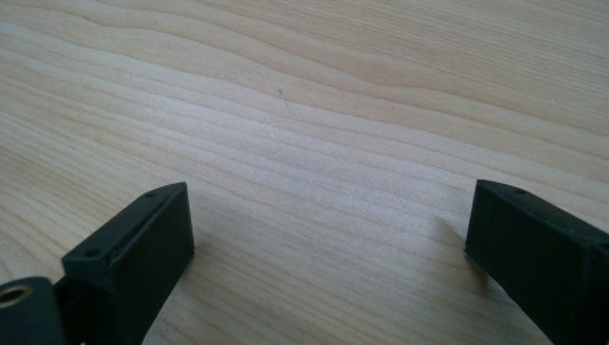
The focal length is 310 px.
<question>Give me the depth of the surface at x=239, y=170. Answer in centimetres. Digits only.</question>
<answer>11.8</answer>
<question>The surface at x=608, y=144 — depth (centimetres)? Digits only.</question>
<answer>12.2</answer>
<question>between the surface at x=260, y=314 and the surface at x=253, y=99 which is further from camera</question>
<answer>surface at x=253, y=99</answer>
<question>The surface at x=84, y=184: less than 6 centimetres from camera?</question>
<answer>no</answer>
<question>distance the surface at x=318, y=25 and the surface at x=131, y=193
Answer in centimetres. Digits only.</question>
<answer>11.2</answer>
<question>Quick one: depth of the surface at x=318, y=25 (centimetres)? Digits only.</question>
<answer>15.2</answer>
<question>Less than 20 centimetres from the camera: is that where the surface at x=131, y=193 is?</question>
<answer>yes</answer>
